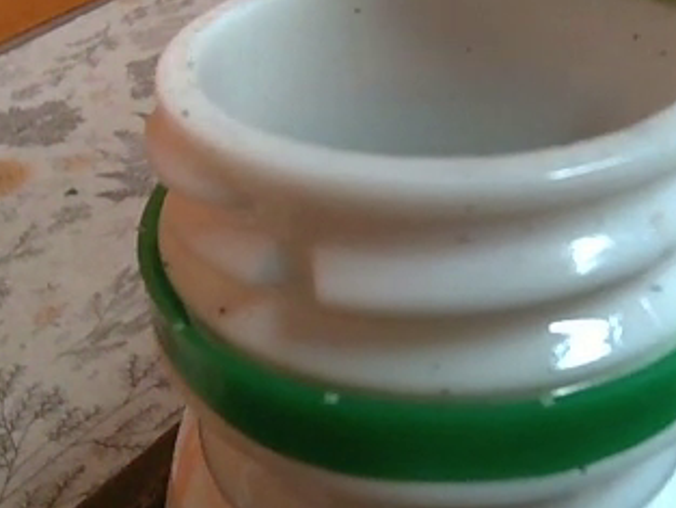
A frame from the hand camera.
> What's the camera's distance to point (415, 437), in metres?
Approx. 0.062 metres.
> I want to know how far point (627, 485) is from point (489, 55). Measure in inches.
Approx. 1.8 inches.
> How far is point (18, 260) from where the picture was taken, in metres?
Approx. 0.385 metres.
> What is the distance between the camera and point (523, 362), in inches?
Approx. 2.4 inches.
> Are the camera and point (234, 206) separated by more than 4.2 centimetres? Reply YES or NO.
YES.
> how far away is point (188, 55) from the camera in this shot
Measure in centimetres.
Approx. 7.3 centimetres.
